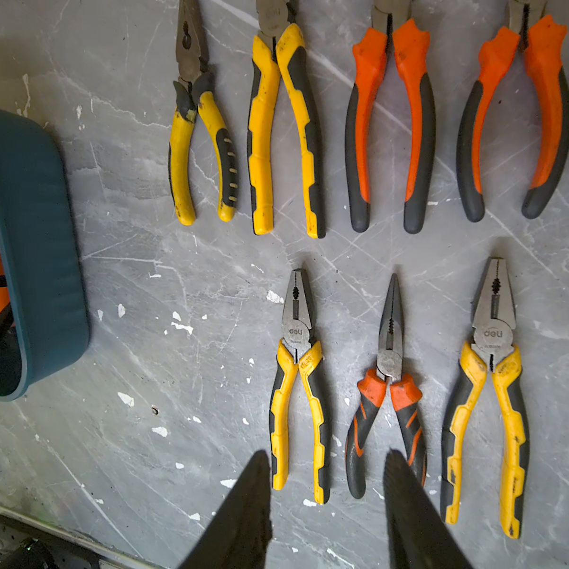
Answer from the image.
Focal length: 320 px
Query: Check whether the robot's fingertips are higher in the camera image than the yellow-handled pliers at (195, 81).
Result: no
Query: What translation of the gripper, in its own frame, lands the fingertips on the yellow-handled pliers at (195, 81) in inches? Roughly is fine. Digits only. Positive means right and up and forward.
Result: [-4, 4, 8]
